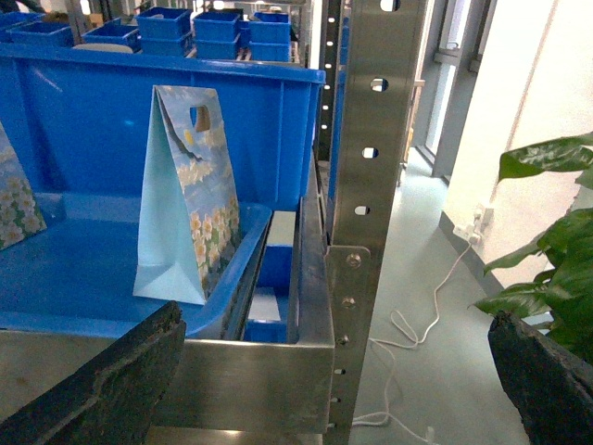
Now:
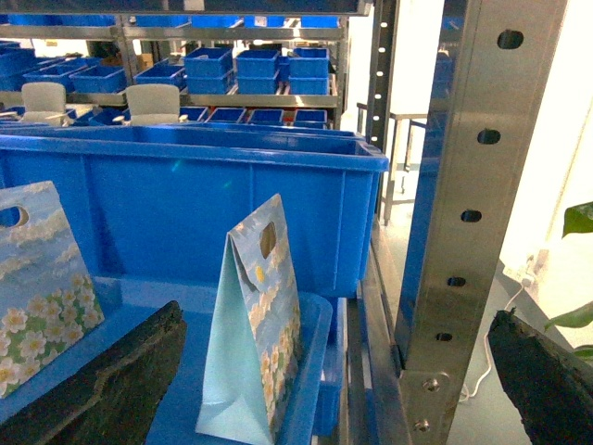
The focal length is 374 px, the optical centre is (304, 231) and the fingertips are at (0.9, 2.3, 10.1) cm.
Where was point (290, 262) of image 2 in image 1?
[228, 158]
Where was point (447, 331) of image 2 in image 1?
[366, 204]
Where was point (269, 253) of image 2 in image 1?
[201, 131]
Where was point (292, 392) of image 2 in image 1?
[227, 268]
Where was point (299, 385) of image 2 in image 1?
[233, 260]
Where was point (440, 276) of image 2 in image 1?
[356, 147]
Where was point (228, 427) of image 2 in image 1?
[164, 289]
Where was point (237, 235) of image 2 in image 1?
[164, 92]
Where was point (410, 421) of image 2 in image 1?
[336, 296]
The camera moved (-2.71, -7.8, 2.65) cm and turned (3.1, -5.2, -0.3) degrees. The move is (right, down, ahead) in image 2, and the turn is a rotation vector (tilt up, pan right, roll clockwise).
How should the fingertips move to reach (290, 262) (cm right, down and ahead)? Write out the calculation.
Match in image 1: (228, 158)
Lens distortion: small
Corrected for the turn = (228, 158) rotated by (-3.1, 5.2, 0.3) degrees = (264, 179)
Disparity in y = 179 - 262 = -83 px
Pixels from centre = 179 - 231 = -52 px
Depth = (focal length · move down - pixels from centre · move ahead) / disparity = (374 · (-7.8) - (-52) · 2.65) / (-83) = (-2917.2 - (-137.8)) / (-83) = -2779.4 / (-83) = 33.5 cm
Right of the camera = (x - centre x) · depth / focal length = (290 - 304) · 33.5 / 374 = -1.3 cm
Down from the camera = (y - centre y) · depth / focal length = (262 - 231) · 33.5 / 374 = 2.8 cm
Offset = (right, down, depth) - fingertips = (-1.3, 2.8, 33.5) - (0.9, 2.3, 10.1) = (-2.2, 0.5, 23.4) cm
Between the fingers? no
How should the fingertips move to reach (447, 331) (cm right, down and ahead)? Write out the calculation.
Match in image 1: (366, 204)
Lens distortion: small
Corrected for the turn = (366, 204) rotated by (-3.1, 5.2, 0.3) degrees = (401, 224)
Disparity in y = 224 - 331 = -107 px
Pixels from centre = 224 - 231 = -7 px
Depth = (focal length · move down - pixels from centre · move ahead) / disparity = (374 · (-7.8) - (-7) · 2.65) / (-107) = (-2917.2 - (-18.55)) / (-107) = -2898.65 / (-107) = 27.1 cm
Right of the camera = (x - centre x) · depth / focal length = (447 - 304) · 27.1 / 374 = 10.4 cm
Down from the camera = (y - centre y) · depth / focal length = (331 - 231) · 27.1 / 374 = 7.2 cm
Offset = (right, down, depth) - fingertips = (10.4, 7.2, 27.1) - (0.9, 2.3, 10.1) = (9.5, 4.9, 17.0) cm
Between the fingers? no
